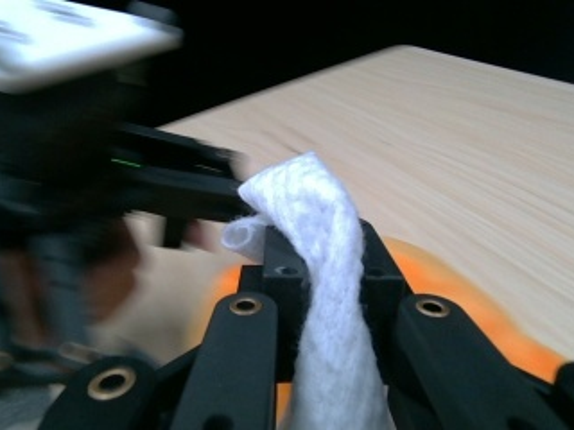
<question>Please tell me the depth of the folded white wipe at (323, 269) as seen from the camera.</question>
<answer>It's roughly 3.2 in from the lens.</answer>
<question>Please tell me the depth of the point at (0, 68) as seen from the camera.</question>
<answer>It's roughly 4.1 in from the lens.</answer>
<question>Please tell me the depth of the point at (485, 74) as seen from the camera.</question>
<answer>It's roughly 20.6 in from the lens.</answer>
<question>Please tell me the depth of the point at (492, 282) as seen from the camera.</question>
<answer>It's roughly 10.1 in from the lens.</answer>
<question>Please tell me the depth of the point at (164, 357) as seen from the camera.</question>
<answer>It's roughly 9.3 in from the lens.</answer>
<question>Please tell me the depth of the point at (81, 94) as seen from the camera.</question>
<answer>It's roughly 5.0 in from the lens.</answer>
